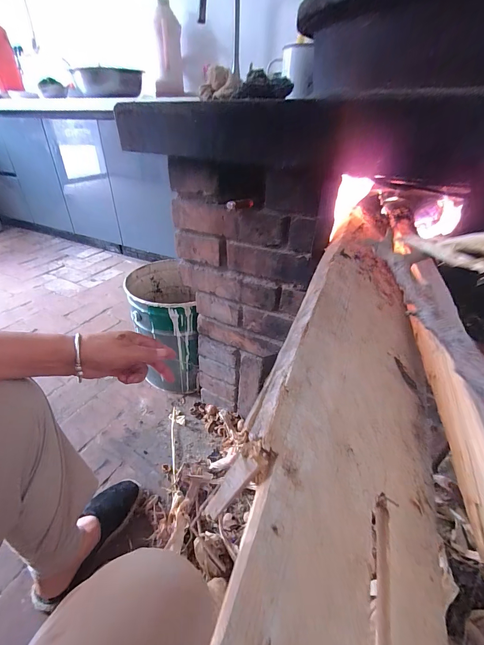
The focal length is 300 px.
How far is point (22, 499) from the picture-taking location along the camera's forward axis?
1.146 ft

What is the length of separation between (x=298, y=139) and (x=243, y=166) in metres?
0.09

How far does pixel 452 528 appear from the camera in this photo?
558mm

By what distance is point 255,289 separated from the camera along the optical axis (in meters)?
0.61

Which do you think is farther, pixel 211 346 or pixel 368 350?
pixel 211 346

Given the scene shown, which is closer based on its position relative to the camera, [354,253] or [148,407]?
[354,253]

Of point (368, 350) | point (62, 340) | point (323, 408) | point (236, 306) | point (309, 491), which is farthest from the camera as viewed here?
point (236, 306)

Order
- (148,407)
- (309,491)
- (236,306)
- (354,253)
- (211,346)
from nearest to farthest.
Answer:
(309,491), (354,253), (236,306), (211,346), (148,407)

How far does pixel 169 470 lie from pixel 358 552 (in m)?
0.64

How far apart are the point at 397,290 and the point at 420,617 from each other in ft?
1.21

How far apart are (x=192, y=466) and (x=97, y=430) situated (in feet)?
0.99

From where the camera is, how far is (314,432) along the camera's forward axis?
7.78 inches

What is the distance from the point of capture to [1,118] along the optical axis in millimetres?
1702

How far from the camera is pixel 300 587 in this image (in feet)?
0.44

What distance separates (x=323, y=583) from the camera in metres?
0.14

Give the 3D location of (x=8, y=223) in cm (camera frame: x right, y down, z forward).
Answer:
(-167.1, -69.8, 209.5)

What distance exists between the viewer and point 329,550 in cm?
15.3

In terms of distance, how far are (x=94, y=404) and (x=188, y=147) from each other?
0.74m

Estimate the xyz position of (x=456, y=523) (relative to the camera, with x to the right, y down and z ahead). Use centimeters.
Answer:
(39.8, 37.6, 55.5)

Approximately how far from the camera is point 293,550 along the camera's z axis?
14.2 centimetres

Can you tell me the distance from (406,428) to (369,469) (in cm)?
7.4

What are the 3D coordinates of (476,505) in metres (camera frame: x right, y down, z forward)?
(0.155, 0.122, 0.200)

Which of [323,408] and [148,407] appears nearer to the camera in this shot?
[323,408]
